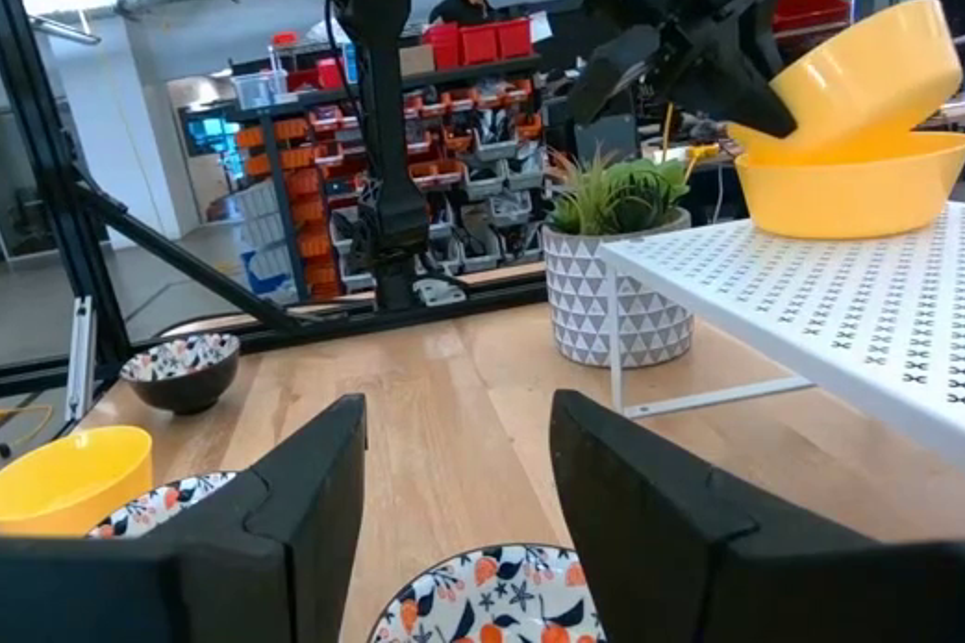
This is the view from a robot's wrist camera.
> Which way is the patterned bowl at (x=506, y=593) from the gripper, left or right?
right
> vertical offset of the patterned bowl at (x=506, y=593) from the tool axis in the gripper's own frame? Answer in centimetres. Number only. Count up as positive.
-15.5
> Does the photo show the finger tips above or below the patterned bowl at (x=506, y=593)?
above
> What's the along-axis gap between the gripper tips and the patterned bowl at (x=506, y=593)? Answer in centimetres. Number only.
11.1
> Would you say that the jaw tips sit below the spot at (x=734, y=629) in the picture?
no
